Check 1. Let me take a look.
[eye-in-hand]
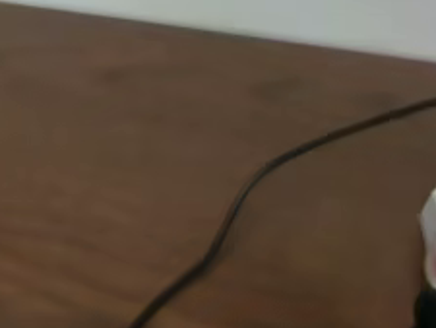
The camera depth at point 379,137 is 525 millimeters.
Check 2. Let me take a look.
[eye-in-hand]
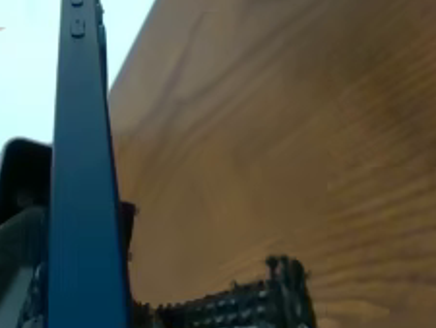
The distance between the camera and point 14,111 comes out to 774 millimeters.
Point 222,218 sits 625 millimeters from the camera.
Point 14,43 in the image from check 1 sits 558 millimeters from the camera.
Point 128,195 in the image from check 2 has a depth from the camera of 836 millimeters.
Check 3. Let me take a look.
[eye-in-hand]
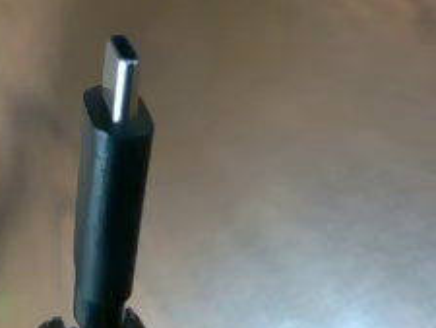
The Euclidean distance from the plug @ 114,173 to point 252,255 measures 237 millimeters.
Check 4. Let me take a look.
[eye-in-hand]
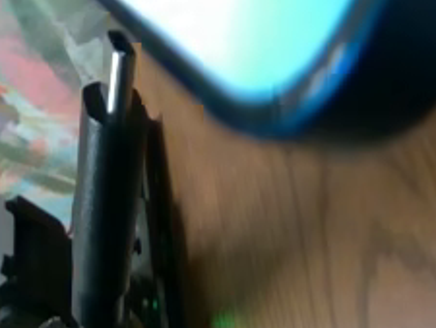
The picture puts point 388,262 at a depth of 375 millimeters.
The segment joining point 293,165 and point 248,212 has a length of 48 millimeters.
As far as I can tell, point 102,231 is 80 millimeters from the camera.
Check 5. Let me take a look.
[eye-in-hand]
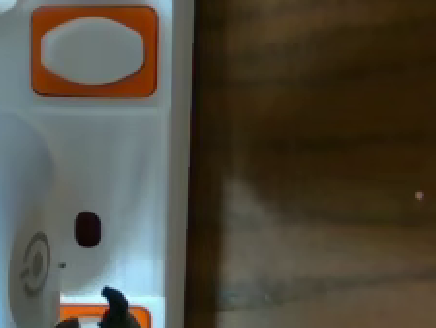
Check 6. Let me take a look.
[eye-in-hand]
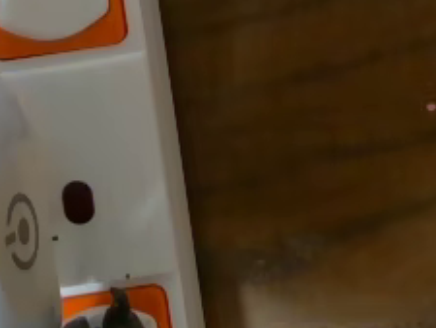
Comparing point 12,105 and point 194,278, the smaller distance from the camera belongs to point 12,105.
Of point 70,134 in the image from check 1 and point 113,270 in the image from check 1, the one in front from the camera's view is point 113,270 in the image from check 1.
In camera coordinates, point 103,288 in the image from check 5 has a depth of 113 millimeters.
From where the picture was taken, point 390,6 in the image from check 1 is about 589 millimeters away.
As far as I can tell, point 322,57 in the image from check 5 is 122 millimeters from the camera.
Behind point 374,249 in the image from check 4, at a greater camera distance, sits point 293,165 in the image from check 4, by 72 millimeters.
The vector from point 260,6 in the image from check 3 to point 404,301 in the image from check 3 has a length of 155 millimeters.
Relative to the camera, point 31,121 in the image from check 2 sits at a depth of 816 millimeters.
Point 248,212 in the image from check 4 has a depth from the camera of 474 millimeters.
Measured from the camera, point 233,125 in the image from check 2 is 566 millimeters away.
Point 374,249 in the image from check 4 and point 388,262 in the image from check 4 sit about 12 millimeters from each other.
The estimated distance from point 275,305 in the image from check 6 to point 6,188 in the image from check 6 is 63 millimeters.
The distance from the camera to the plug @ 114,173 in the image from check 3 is 79 millimeters.
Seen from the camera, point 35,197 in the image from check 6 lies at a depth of 81 millimeters.
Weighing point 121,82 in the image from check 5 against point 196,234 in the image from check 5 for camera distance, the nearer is point 121,82 in the image from check 5.
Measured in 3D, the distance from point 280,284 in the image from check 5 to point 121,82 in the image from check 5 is 53 millimeters.
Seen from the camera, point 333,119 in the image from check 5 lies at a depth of 124 millimeters.
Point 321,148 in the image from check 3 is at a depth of 298 millimeters.
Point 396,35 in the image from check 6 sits 112 millimeters from the camera.
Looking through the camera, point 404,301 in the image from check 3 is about 268 millimeters away.
